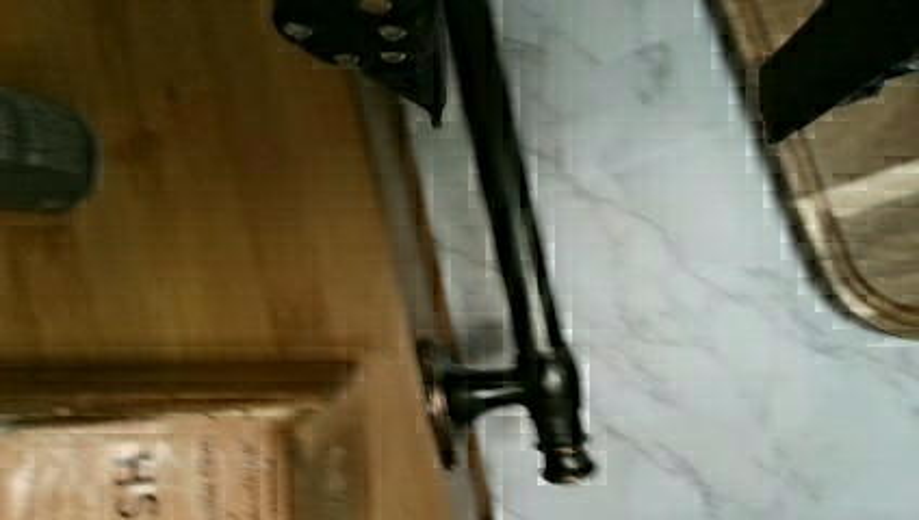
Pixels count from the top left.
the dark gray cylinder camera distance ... 22.0 cm
